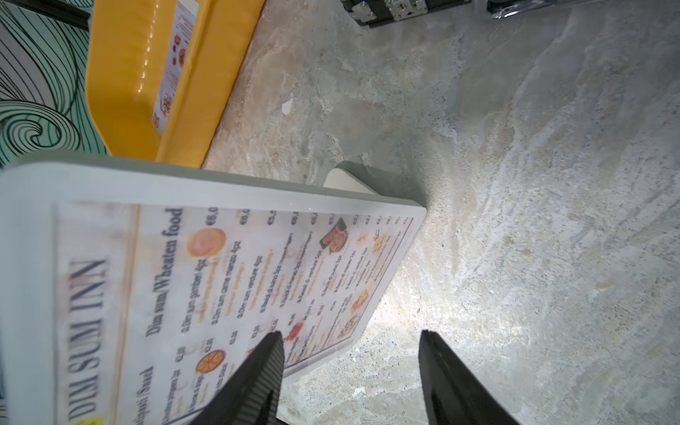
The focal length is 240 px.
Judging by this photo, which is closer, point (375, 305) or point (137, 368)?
point (137, 368)

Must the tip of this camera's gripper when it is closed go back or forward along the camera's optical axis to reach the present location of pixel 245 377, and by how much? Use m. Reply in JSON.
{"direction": "back", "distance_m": 0.022}

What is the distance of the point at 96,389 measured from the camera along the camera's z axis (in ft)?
0.314

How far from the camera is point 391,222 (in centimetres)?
18.1

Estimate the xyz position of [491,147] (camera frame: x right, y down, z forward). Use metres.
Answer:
(0.114, -0.047, 0.189)

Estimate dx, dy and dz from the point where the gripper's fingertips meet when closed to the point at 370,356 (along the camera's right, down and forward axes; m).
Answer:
(0.026, 0.097, 0.163)

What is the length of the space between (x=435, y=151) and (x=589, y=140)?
0.100 meters

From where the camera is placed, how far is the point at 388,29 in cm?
21.7

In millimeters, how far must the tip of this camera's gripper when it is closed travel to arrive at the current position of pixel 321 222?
59

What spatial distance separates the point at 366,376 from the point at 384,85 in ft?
0.933

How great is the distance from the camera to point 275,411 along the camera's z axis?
0.091 meters

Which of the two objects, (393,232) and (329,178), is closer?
(393,232)

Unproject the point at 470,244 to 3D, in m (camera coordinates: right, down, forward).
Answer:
(0.105, 0.027, 0.203)

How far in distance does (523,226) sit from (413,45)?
0.548ft

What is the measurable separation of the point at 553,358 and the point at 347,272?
6.68 inches

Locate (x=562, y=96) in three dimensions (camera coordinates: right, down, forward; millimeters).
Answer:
(151, -74, 167)

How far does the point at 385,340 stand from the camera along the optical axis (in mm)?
248

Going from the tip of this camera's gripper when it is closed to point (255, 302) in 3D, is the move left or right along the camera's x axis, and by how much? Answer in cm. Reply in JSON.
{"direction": "left", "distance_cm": 4.9}

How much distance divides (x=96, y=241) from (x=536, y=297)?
0.255 m

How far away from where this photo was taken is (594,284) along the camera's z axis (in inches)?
6.60

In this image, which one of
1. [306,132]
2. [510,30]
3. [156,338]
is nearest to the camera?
[156,338]

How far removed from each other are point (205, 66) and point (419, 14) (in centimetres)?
23.4

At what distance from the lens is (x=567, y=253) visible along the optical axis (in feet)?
0.569

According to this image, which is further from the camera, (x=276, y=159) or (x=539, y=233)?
(x=276, y=159)

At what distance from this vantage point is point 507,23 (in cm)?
17.7

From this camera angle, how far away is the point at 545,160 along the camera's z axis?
0.175m

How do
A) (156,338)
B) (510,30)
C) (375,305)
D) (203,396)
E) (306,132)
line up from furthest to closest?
(306,132)
(375,305)
(510,30)
(203,396)
(156,338)
